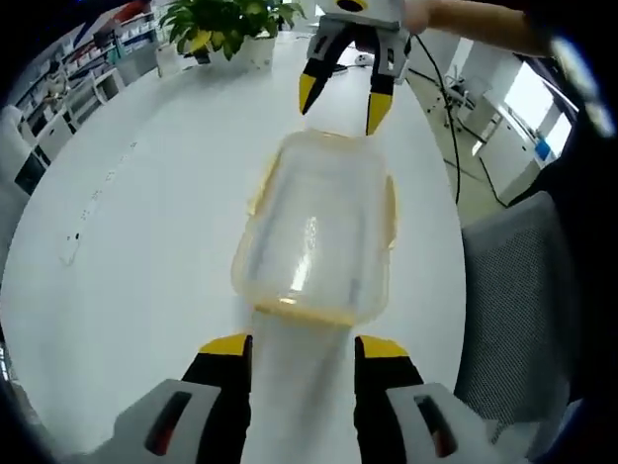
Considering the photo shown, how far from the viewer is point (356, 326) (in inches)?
7.33

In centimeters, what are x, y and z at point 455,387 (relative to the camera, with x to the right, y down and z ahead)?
(19.0, 19.5, 16.0)

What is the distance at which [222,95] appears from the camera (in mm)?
371

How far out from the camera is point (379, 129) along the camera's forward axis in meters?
0.358

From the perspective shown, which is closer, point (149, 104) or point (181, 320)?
point (181, 320)

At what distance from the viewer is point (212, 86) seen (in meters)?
0.399

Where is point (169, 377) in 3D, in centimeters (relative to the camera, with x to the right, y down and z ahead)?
(-13.7, 14.2, 13.3)

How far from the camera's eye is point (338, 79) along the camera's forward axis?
47.6cm

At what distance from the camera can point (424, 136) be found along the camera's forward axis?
0.386 meters

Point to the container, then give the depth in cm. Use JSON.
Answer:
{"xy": [317, 231], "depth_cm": 23.1}

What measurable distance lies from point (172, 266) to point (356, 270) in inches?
7.84

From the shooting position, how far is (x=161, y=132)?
0.977 feet

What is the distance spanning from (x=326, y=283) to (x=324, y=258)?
27mm

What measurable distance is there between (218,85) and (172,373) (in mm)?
587

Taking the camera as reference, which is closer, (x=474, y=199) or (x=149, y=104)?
(x=149, y=104)

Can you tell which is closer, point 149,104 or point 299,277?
point 299,277

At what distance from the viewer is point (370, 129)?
186 mm

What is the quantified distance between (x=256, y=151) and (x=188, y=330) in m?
0.247
